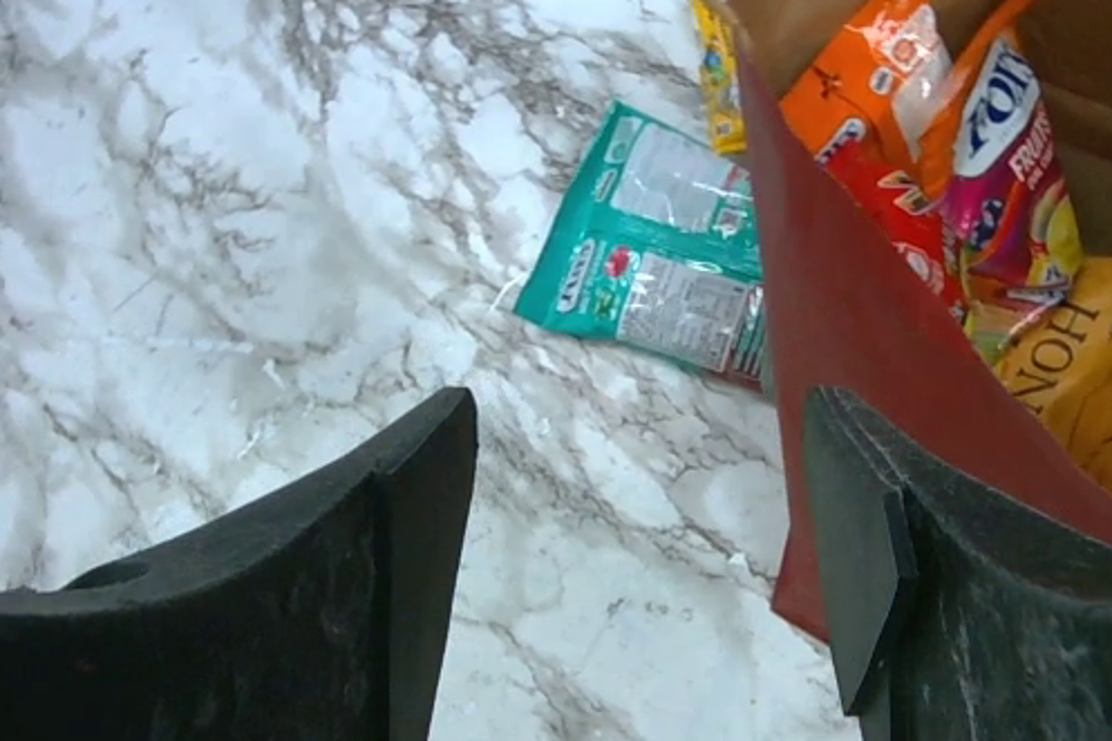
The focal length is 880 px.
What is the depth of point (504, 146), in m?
0.529
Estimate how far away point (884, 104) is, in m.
0.384
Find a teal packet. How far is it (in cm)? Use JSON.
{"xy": [647, 265], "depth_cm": 46.8}
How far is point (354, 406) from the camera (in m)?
0.479
